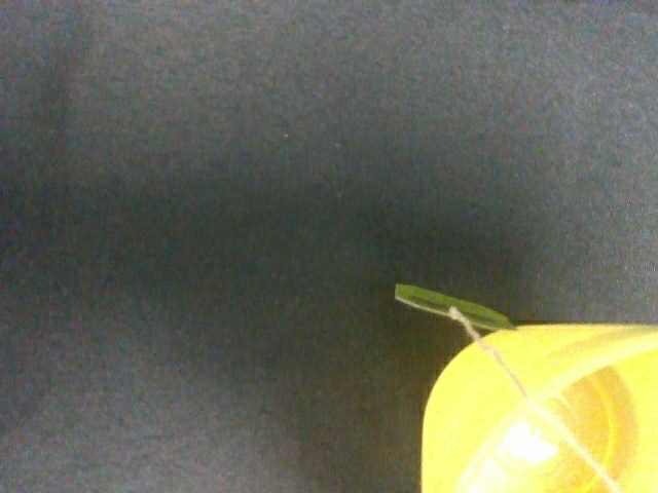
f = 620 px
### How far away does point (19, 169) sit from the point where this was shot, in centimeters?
Approximately 17.2 centimeters.

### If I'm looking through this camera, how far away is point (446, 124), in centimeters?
Point (446, 124) sits about 16.9 centimeters away.

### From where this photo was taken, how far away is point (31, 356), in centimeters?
Roughly 17.1 centimeters.

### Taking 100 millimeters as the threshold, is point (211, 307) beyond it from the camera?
yes

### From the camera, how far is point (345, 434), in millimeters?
About 169 millimeters from the camera.

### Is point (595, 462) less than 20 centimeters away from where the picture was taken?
yes

